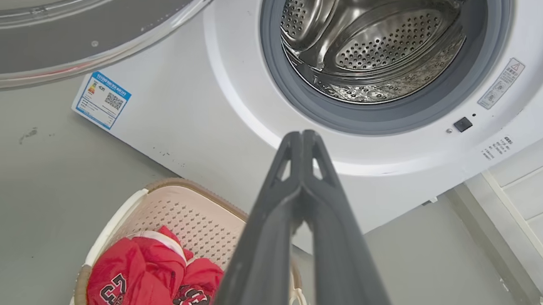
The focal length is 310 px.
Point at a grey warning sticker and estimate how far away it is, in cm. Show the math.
Pixel: (511, 72)
Edges: (484, 107), (519, 61)
Size in pixels = √((519 - 484)² + (107 - 61)²) = 58 px
Real size ≈ 8.2 cm
Depth = focal length · real size / size in pixels = 310 · 8.2 / 58 = 43.8 cm
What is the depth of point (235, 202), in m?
0.645
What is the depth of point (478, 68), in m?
0.445
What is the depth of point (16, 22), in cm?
23.7
